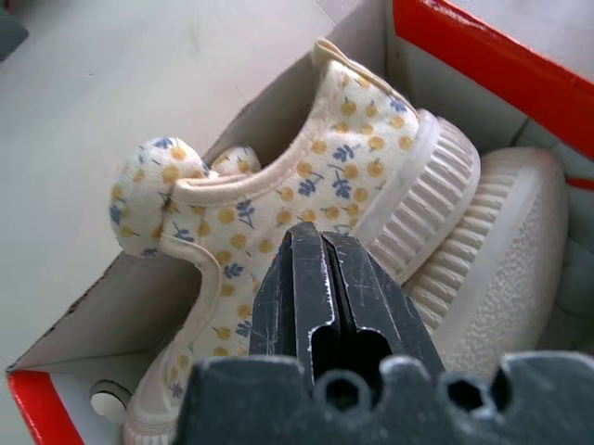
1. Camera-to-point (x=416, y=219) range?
Measured from the camera, point (x=416, y=219) is 4.5 inches away.
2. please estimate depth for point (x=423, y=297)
The distance from the camera to point (x=423, y=297) is 4.4 inches.
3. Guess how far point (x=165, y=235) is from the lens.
The distance between the camera and point (x=165, y=235) comes out to 4.6 inches.
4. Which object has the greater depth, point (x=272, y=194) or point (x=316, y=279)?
Looking at point (x=272, y=194) and point (x=316, y=279), the one further back is point (x=272, y=194).
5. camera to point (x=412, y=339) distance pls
The z-distance from the camera to point (x=412, y=339) is 2.4 inches.
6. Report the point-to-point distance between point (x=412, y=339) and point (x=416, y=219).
The estimated distance from point (x=416, y=219) to point (x=412, y=339) is 2.4 inches.
